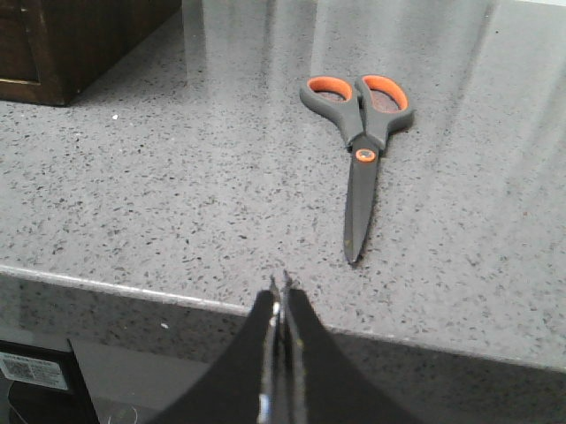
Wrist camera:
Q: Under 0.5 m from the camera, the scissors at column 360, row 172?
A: Yes
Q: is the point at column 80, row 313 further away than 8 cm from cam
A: Yes
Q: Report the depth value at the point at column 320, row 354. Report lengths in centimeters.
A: Approximately 8.2 cm.
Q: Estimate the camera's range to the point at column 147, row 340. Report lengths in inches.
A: The depth is 7.2 in.
